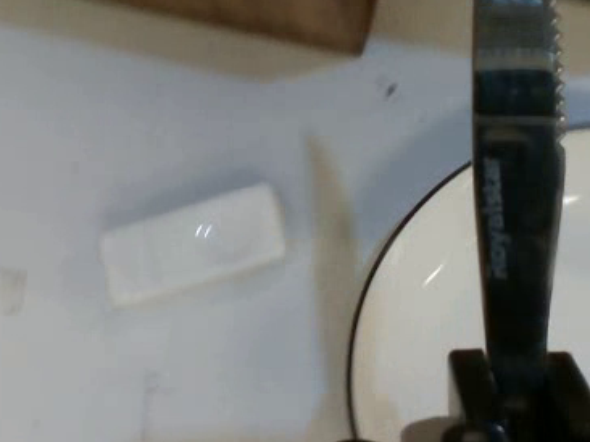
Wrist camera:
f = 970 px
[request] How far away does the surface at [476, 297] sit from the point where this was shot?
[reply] About 0.372m from the camera.
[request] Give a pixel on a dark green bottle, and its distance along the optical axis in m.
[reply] I can't find the dark green bottle in this picture.
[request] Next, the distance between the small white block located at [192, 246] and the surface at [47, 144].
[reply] Somewhere around 0.081m.
